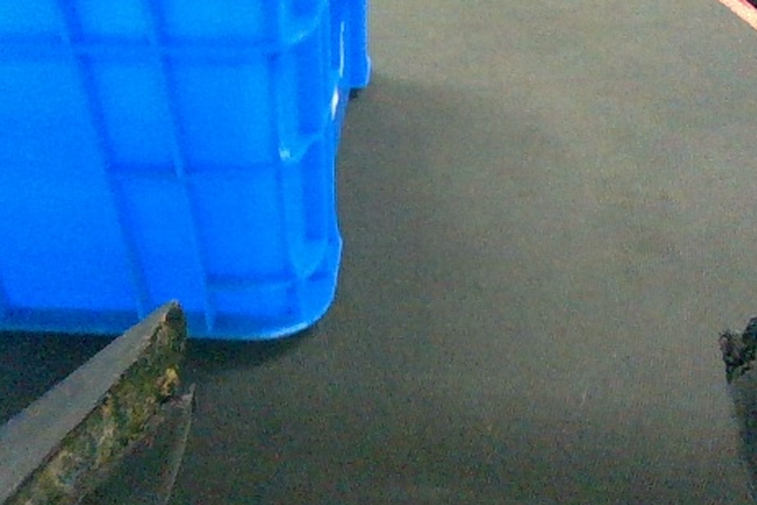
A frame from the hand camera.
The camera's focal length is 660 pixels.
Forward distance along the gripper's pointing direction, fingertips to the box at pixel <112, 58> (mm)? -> around 131mm
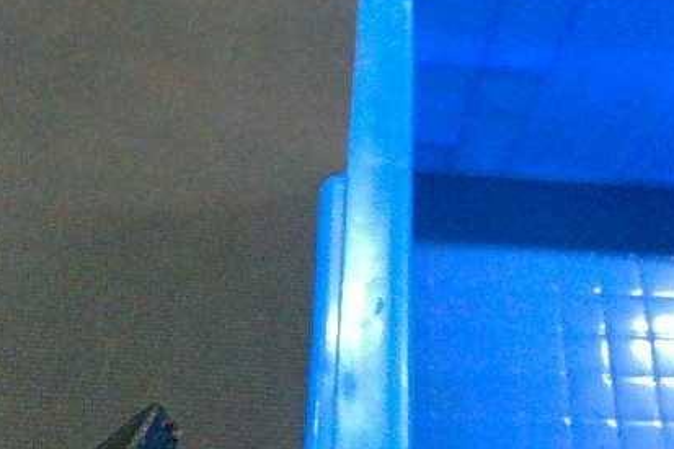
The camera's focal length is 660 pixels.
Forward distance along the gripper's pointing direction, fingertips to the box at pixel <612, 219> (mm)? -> around 241mm
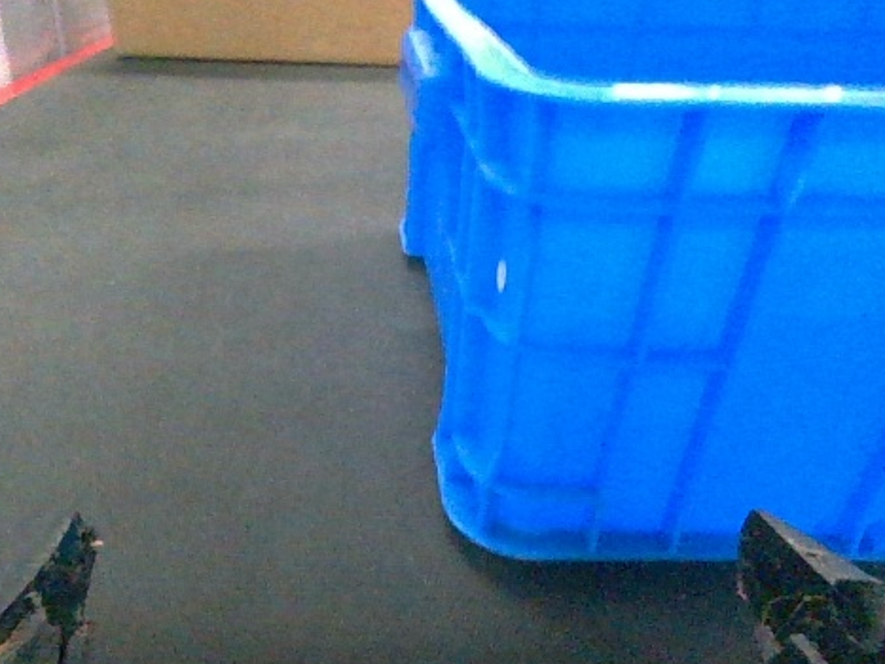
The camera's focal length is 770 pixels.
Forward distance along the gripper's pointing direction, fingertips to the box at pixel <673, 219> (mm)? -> around 126mm
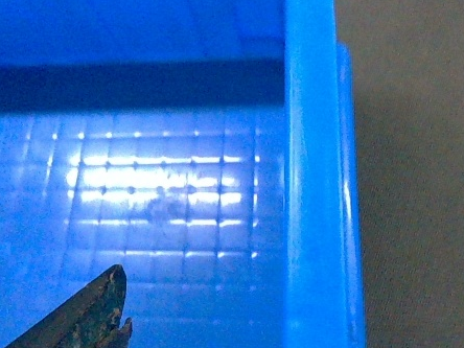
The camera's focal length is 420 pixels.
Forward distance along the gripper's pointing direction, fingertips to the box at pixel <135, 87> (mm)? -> around 236mm
